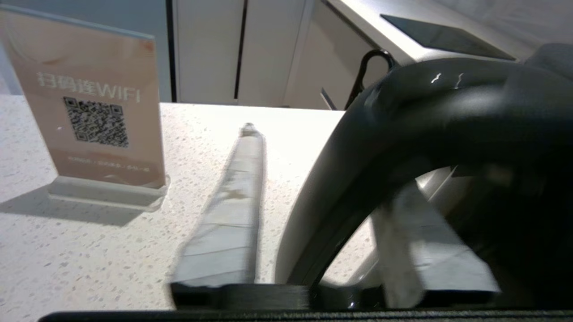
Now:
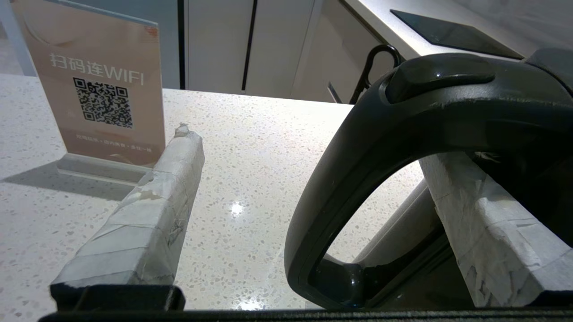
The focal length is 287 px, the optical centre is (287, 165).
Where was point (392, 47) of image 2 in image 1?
[385, 52]
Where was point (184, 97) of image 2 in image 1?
[180, 110]
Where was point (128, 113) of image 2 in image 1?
[124, 132]
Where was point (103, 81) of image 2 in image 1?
[96, 99]
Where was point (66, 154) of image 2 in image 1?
[57, 177]
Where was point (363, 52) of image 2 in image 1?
[356, 58]
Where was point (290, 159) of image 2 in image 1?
[293, 171]
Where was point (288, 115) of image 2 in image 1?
[288, 125]
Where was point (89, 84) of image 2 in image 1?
[81, 103]
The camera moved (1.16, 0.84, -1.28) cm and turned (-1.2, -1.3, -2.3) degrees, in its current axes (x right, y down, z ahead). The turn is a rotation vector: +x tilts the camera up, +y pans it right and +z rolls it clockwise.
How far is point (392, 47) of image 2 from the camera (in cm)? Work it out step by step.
In image 1: (385, 52)
Lens distortion: small
Without the rotation = (385, 52) rotated by (1.2, 1.3, 2.3) degrees = (398, 48)
Parallax in x = 398 − 392 = 6 px, too small to triangulate
Depth ≈ 74.9 cm
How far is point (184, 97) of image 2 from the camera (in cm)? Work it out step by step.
In image 1: (180, 110)
Lens distortion: small
Without the rotation = (180, 110) rotated by (1.2, 1.3, 2.3) degrees = (189, 100)
Parallax in x = 189 − 184 = 5 px, too small to triangulate
Depth ≈ 41.4 cm
